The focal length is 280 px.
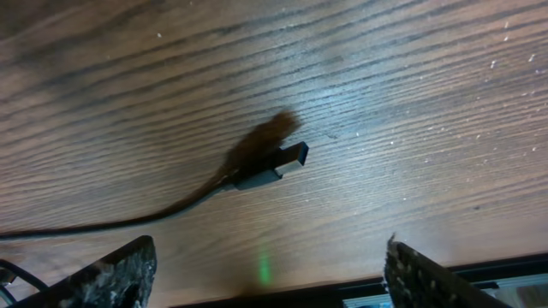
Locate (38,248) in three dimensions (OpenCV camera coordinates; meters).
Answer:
(-0.175, 0.070, 0.204)

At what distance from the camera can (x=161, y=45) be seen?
0.085 metres

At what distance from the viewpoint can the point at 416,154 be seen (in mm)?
140

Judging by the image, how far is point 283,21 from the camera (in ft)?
0.270

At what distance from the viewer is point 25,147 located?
0.386 feet

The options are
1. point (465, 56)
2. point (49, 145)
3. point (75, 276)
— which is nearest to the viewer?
point (75, 276)

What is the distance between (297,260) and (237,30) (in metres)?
0.229

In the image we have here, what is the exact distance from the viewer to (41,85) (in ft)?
0.308

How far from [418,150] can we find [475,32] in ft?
0.203

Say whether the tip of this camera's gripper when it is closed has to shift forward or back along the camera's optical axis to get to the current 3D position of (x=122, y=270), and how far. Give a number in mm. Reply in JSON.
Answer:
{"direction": "back", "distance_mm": 21}

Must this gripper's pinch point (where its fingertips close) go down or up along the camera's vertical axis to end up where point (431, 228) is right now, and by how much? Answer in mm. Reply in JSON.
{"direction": "down", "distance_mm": 25}

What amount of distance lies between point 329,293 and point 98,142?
0.326 meters

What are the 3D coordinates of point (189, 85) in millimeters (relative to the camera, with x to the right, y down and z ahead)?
(-30, -24, 98)

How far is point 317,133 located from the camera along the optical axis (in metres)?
0.122

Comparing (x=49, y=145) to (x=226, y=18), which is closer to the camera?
(x=226, y=18)

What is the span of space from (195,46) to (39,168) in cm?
10.4

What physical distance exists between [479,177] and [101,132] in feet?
0.653

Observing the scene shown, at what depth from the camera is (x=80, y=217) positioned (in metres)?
0.171

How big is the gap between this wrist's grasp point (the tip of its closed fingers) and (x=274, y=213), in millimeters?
88

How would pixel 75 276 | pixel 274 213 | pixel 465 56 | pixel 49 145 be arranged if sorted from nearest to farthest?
pixel 75 276, pixel 465 56, pixel 49 145, pixel 274 213

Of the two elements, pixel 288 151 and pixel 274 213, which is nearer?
pixel 288 151

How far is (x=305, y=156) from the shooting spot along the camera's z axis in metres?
0.118

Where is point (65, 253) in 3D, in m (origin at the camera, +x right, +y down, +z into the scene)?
(-0.163, 0.077, 0.215)

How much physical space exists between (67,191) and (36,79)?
7.7 centimetres

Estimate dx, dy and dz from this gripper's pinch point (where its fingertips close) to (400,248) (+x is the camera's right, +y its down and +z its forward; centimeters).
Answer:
(4.0, -0.4, -0.9)

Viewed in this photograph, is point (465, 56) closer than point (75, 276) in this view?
No

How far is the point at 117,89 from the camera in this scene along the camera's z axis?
9.7 cm
